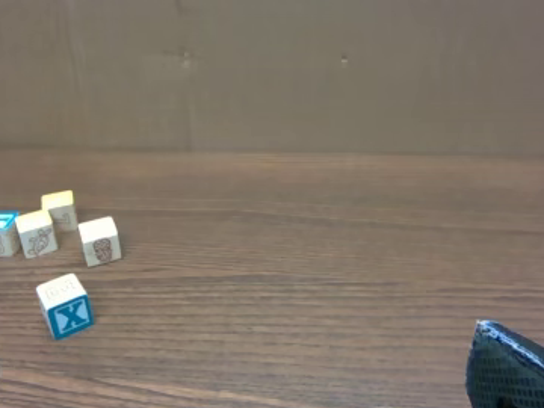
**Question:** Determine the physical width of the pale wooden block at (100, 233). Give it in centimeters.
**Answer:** Around 3.1 centimeters.

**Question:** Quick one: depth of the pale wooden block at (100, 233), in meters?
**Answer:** Around 0.429 meters.

